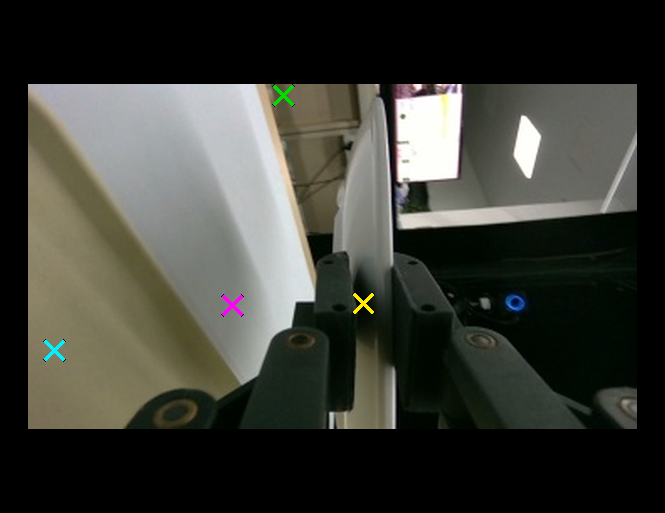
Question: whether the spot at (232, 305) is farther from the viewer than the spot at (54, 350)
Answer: Yes

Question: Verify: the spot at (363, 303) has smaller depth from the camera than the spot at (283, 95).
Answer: Yes

